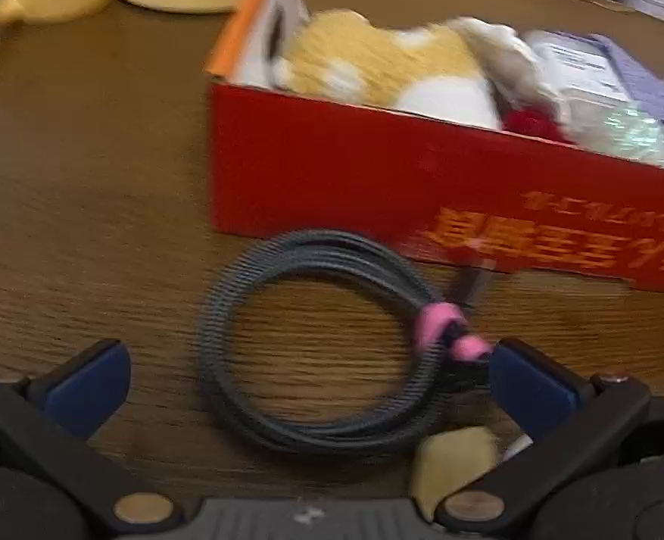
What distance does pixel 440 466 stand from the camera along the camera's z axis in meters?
0.158

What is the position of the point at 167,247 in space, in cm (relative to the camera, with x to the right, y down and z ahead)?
(-6.6, -0.8, 22.0)

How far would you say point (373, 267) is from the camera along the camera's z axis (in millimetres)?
207

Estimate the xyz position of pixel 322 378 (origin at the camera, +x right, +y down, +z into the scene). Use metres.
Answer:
(-0.003, 0.037, 0.191)

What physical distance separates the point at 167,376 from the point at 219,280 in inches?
1.82

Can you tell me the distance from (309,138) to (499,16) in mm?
259

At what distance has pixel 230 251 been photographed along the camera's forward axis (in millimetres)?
224

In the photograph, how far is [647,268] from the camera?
22.9 centimetres

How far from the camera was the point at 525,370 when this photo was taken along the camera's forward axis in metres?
0.121

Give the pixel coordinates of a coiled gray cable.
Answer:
[315, 365]

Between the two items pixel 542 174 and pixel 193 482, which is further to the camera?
pixel 542 174

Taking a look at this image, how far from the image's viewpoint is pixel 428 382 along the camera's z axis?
0.584 ft

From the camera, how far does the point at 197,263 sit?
0.217 meters

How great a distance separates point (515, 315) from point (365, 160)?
0.295 feet

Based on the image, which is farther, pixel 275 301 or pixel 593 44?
pixel 593 44

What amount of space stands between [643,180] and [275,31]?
0.192m

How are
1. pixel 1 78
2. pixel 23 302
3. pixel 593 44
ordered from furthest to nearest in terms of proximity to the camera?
pixel 593 44, pixel 1 78, pixel 23 302

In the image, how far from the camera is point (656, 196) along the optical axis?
0.196m
